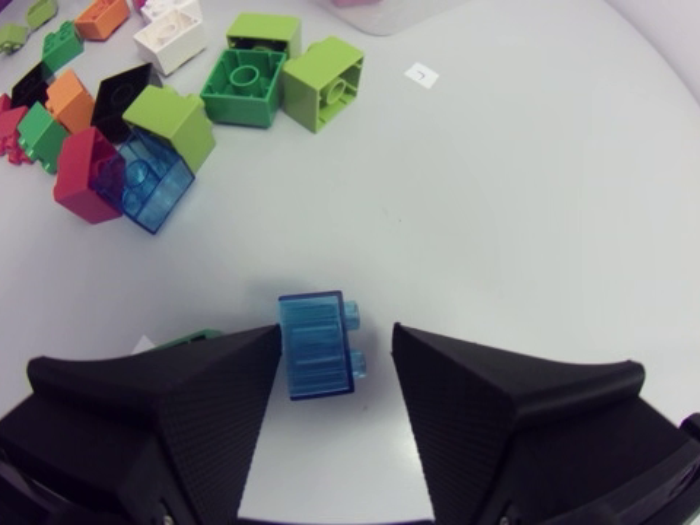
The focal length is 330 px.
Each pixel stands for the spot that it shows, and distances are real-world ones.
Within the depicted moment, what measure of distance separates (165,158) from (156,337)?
2.91 inches

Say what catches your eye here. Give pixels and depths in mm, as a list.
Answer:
- translucent blue brick (320, 346): 95 mm

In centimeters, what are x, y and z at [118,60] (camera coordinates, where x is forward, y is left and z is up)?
(14.5, 14.8, 12.8)

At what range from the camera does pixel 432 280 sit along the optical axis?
0.134 metres

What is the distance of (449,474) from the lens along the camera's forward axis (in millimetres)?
70

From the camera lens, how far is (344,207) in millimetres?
137

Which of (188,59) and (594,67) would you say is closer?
(188,59)

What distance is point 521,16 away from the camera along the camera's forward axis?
194 mm

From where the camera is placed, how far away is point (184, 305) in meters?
0.121

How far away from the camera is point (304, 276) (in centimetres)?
12.9

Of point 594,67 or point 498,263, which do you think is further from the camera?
point 594,67

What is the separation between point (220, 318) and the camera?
0.122 m

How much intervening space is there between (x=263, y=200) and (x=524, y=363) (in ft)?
0.371

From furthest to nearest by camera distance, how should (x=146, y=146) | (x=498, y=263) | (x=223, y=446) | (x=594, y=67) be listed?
(x=594, y=67) → (x=498, y=263) → (x=146, y=146) → (x=223, y=446)

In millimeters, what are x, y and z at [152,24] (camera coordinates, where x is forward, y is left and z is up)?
(126, 111, 133)

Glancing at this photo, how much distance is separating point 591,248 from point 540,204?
0.042 metres

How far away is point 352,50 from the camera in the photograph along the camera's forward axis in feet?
0.394

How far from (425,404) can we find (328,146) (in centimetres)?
11.2
